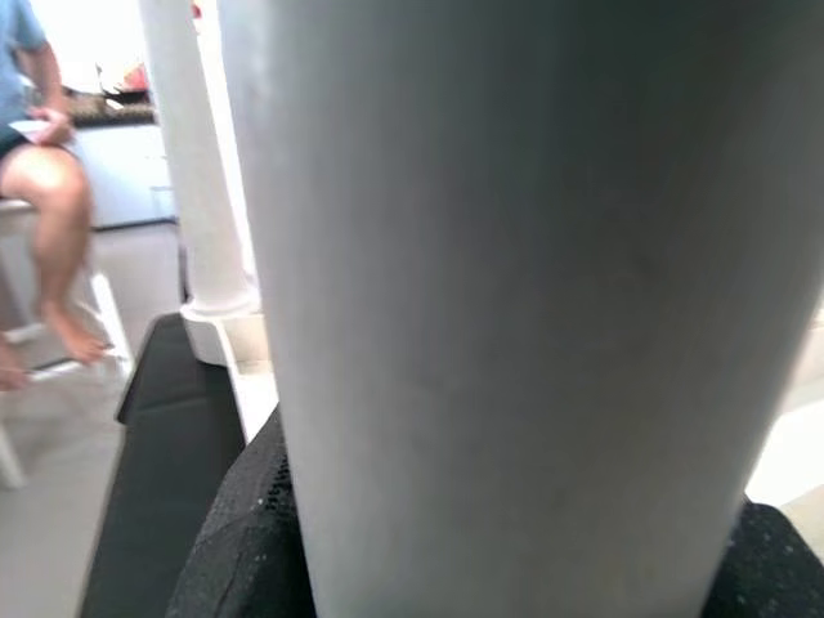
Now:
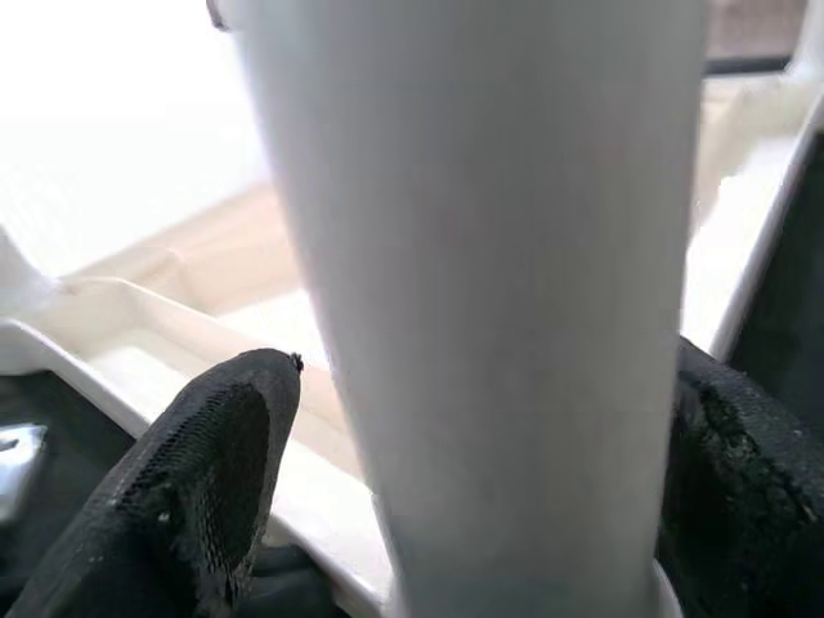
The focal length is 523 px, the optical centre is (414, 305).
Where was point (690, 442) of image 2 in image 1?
on the gripper
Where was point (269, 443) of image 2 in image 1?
on the gripper
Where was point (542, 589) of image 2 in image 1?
out of view
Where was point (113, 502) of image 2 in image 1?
on the gripper
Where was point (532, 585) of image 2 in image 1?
out of view
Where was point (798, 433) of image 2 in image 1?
on the gripper
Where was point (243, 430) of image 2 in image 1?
on the gripper
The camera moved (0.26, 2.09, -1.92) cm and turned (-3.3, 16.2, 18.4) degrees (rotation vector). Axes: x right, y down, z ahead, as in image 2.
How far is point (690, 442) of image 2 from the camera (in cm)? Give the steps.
In image 1: it moves with the camera, so can't triangulate
Depth by eye ~ 6.8 cm
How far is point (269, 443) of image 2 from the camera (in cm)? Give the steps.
In image 1: it moves with the camera, so can't triangulate
Depth by eye ~ 8.0 cm
